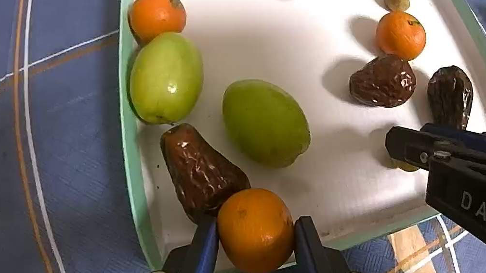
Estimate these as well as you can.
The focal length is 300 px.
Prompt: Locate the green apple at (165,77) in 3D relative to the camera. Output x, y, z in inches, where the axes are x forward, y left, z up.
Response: [5.3, 1.6, 1.3]

